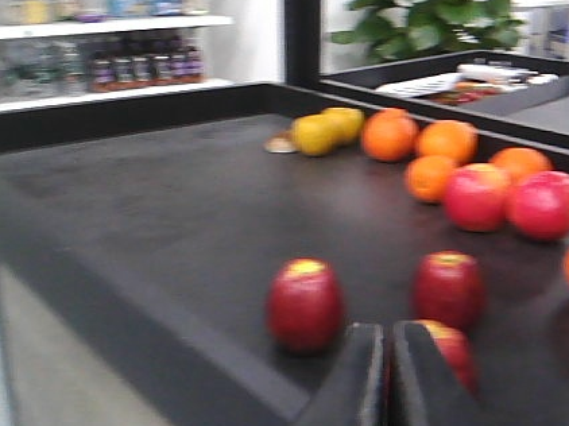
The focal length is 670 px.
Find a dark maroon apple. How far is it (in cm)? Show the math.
Pixel: (448, 281)
Edges: (414, 278), (484, 297)
Apparent size = √((484 - 414)² + (297 - 278)²) = 73 px
True size ≈ 7.1 cm
Distance from the camera = focal length · true size / apparent size = 670 · 7.1 / 73 = 65.2 cm
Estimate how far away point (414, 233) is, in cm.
89.8
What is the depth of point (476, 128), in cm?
128.4
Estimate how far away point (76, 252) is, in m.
0.670
